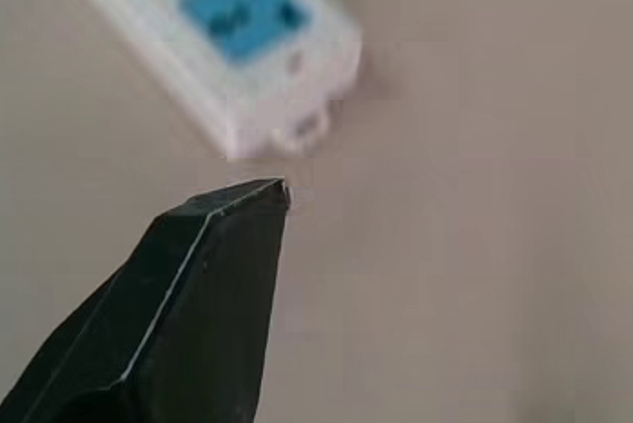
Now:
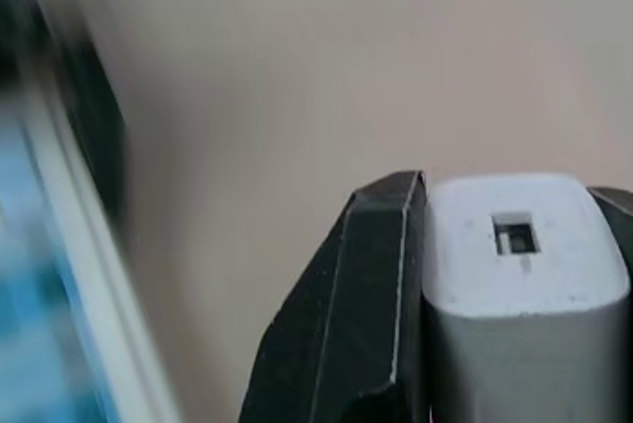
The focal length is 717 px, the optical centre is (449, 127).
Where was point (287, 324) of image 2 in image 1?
on the gripper
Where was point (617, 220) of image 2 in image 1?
on the gripper
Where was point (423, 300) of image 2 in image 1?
on the gripper
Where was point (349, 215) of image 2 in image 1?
on the gripper
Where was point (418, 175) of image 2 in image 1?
on the gripper
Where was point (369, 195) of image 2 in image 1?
on the gripper
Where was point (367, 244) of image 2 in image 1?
on the gripper
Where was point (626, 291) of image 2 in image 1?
on the gripper
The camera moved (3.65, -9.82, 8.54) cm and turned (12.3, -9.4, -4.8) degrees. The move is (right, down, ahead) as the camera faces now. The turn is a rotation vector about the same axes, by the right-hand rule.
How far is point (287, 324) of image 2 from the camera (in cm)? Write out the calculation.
Same point in image 1: it moves with the camera, so can't triangulate
Depth ~ 6.5 cm
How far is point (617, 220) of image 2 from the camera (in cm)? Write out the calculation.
Same point in image 1: it moves with the camera, so can't triangulate
Depth ~ 8.3 cm
